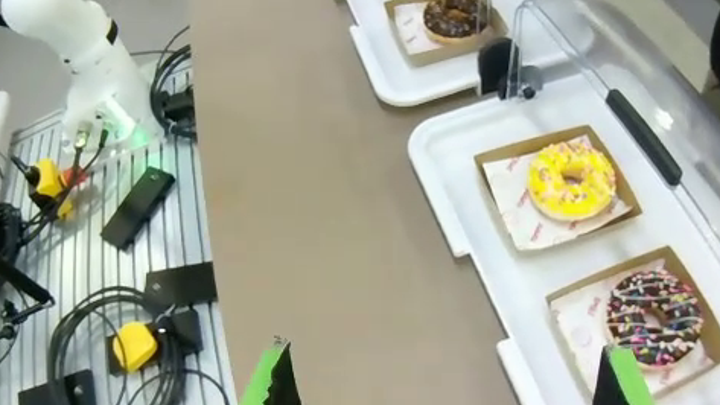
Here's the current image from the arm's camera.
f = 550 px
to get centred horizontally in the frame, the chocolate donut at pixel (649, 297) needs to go left.
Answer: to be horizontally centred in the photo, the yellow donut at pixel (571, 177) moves left.
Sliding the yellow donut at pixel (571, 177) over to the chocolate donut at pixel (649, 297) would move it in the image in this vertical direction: down.
